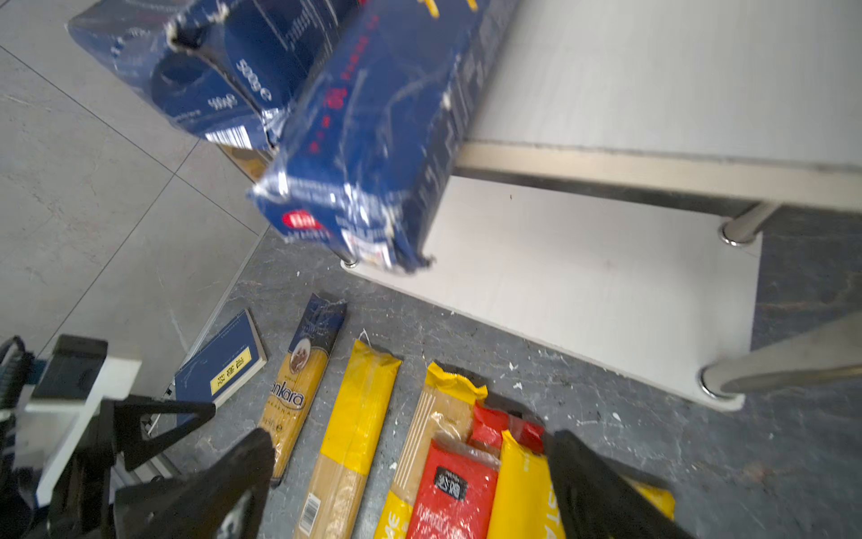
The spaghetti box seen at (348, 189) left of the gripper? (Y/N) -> Y
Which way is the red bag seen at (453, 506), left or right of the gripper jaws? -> right
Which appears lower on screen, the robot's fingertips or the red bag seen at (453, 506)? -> the red bag seen at (453, 506)
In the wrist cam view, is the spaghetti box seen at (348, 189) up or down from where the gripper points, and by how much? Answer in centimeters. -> 6.6 cm up
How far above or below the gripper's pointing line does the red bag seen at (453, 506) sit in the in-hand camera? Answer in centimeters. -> 28.0 cm down
